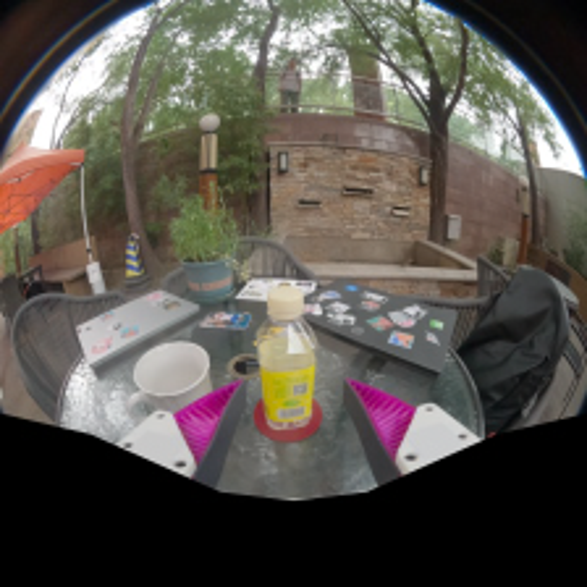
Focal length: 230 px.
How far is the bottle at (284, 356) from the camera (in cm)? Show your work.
True span: about 5.4 cm
Opposite edges: (257, 360), (312, 352)
Span in pixels = sqrt((312 - 257)^2 + (360 - 352)^2) = 56 px
Distance from the camera = focal length * true span / span in pixels = 230 * 5.4 / 56 = 22.2 cm
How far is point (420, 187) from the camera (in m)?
2.919
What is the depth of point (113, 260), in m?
3.170
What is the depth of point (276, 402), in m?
0.221
